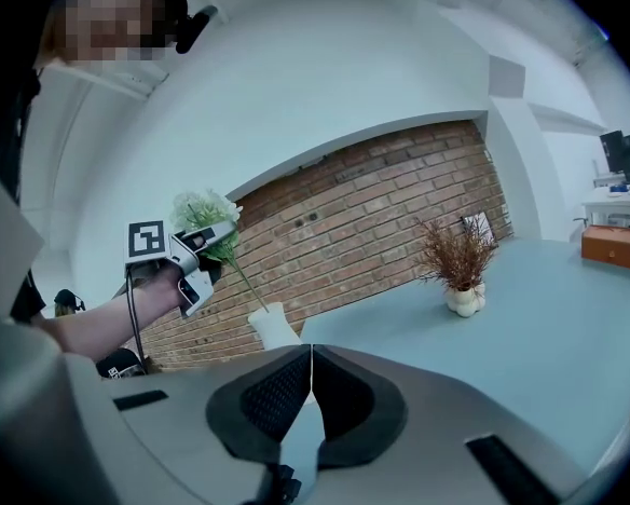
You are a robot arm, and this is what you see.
Query: Tell me the distance from the camera to the surface at (369,296). Reply in plain English.
Result: Seen from the camera, the surface at (369,296) lies at a depth of 72.4 centimeters.
Query: how far apart the surface at (224,294) and the white vase at (273,326)
Reply in plain English.
Result: The surface at (224,294) and the white vase at (273,326) sit about 67.0 centimeters from each other.
Query: Is the white vase at (273,326) more than 62 centimeters from where the picture was taken? Answer yes or no.
Result: no
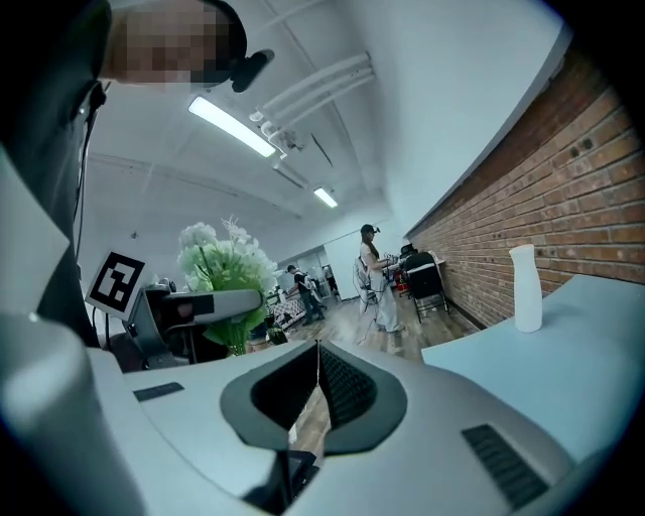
Query: Tell me the distance from the camera to the surface at (210,299). Reply in plain English.
Result: Seen from the camera, the surface at (210,299) lies at a depth of 12.9 centimeters.
Query: how far apart the surface at (344,189) and the surface at (305,160)
Reply in plain English.
Result: The surface at (344,189) and the surface at (305,160) sit about 158.3 centimeters from each other.
Query: Is the surface at (397,226) more than 300 centimeters from where the picture was taken? Answer yes or no.
Result: yes
